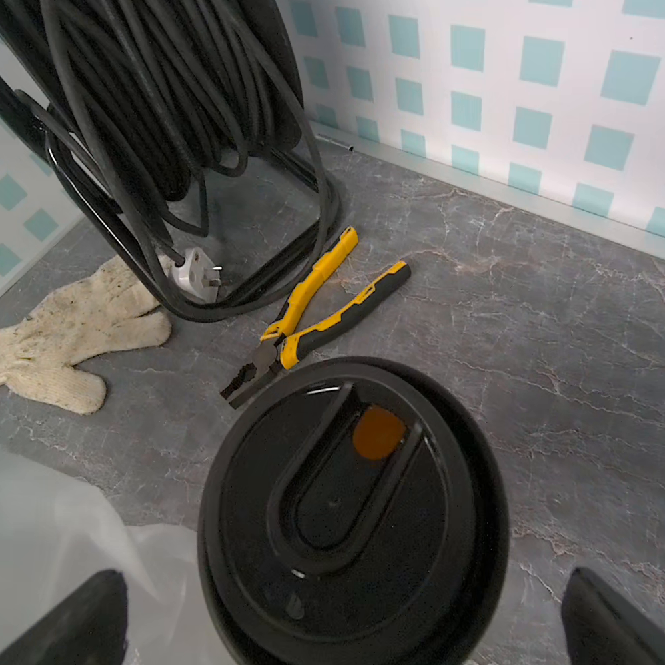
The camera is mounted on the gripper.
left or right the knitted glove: left
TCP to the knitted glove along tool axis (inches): 13.0
